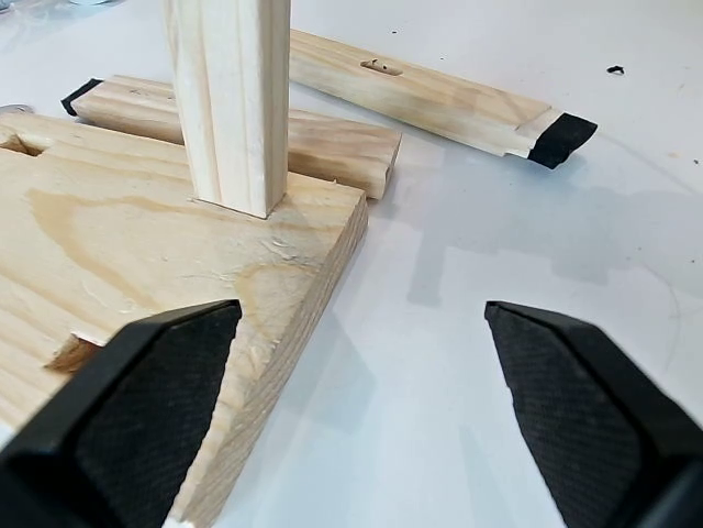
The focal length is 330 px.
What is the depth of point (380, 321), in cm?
14.1
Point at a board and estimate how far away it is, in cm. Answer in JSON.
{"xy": [108, 244], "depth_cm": 13.5}
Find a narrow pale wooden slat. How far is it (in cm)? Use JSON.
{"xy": [231, 46], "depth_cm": 10.1}
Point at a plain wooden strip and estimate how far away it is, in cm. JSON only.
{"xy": [491, 120], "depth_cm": 18.7}
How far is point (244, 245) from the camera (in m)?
0.134
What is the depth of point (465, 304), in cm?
14.5
